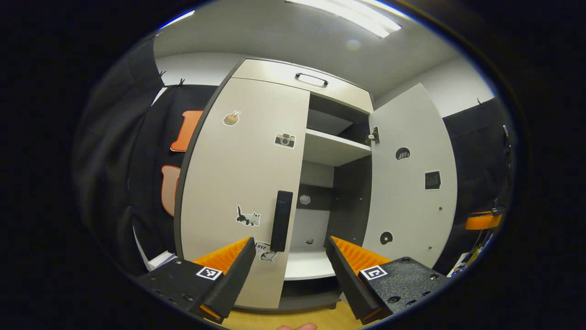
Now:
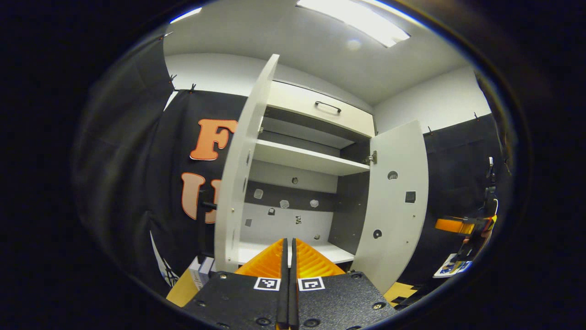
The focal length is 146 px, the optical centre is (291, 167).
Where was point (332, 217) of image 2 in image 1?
[328, 216]
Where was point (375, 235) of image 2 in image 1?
[383, 240]
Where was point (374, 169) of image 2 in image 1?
[377, 150]
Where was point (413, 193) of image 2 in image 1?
[435, 174]
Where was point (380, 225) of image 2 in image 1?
[389, 226]
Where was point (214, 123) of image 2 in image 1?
[197, 113]
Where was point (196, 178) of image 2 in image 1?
[174, 171]
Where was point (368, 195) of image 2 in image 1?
[372, 186]
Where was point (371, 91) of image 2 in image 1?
[370, 83]
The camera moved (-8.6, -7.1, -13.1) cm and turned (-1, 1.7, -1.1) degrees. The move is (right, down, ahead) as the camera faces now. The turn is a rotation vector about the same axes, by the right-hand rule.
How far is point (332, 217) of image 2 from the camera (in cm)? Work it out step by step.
Match in image 1: (328, 216)
Lens distortion: too large to triangulate
Estimated depth ≈ 82.7 cm
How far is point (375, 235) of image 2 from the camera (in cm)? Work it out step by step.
Match in image 1: (383, 240)
Lens distortion: too large to triangulate
Estimated depth ≈ 42.8 cm
